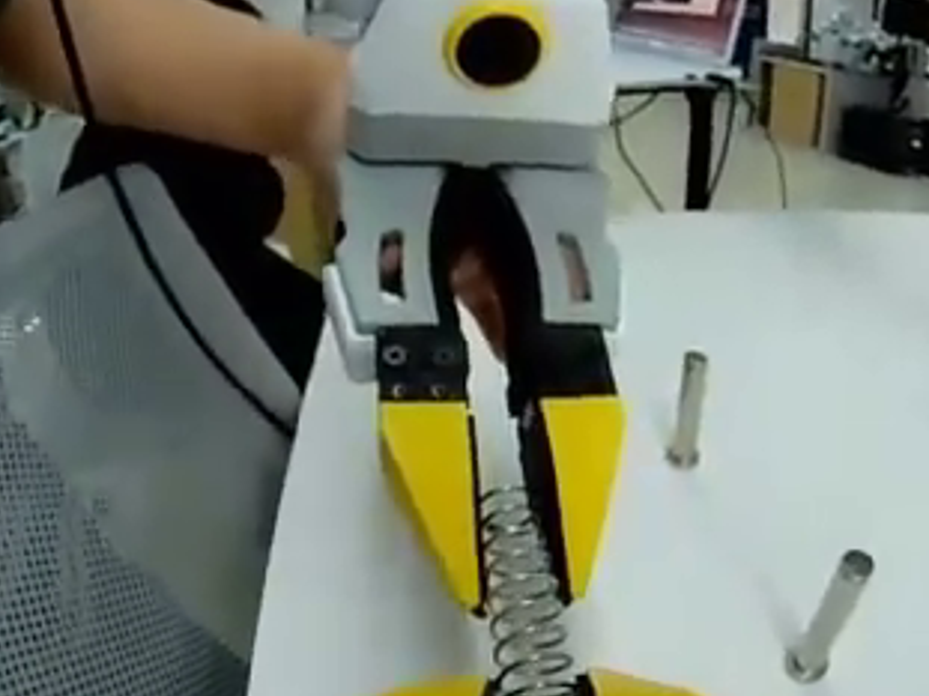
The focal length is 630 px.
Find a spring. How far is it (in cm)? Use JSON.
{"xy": [533, 682], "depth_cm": 12.6}
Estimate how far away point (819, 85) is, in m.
3.75
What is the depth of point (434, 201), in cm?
17.5
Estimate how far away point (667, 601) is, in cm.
23.3
